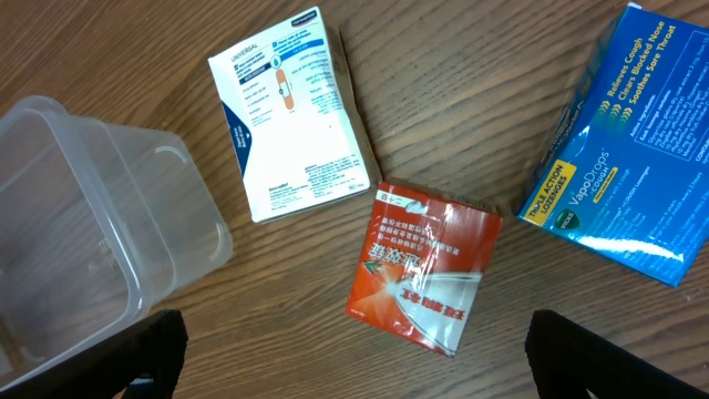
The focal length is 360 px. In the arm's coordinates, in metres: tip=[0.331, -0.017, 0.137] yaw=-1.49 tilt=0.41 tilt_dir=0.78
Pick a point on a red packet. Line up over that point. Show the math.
Red packet: pixel (432, 236)
Spot straight below the gripper: (407, 236)
Error right in the image ≈ 0.014 m
Error up in the image ≈ 0.001 m
Image right, in the arm's axes = (cos(yaw), sin(yaw)) = (cos(-1.49), sin(-1.49)) = (0.081, -0.997)
Image up, in the arm's axes = (-sin(yaw), cos(yaw)) = (0.997, 0.081)
Move = error right × image right + error up × image up = 0.014 × (0.081, -0.997) + 0.001 × (0.997, 0.081) = (0.002, -0.014) m
Goal = tip + move = (0.331, -0.017) + (0.002, -0.014) = (0.333, -0.031) m
Distance to move = √(0.002² + (-0.014)²) = 0.014 m
Lined up before the move (within 0.02 m)? 0.014 < 0.02, so yes
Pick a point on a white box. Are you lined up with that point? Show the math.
White box: pixel (308, 166)
Spot straight below the gripper: (407, 236)
Error right in the image ≈ -0.058 m
Error up in the image ≈ 0.040 m
Image right, in the arm's axes = (cos(yaw), sin(yaw)) = (cos(-1.49), sin(-1.49)) = (0.081, -0.997)
Image up, in the arm's axes = (-sin(yaw), cos(yaw)) = (0.997, 0.081)
Move = error right × image right + error up × image up = -0.058 × (0.081, -0.997) + 0.040 × (0.997, 0.081) = (0.035, 0.061) m
Goal = tip + move = (0.331, -0.017) + (0.035, 0.061) = (0.366, 0.044) m
Distance to move = √(0.035² + 0.061²) = 0.070 m
Lined up (within 0.02 m)? 0.070 ≥ 0.02, so no
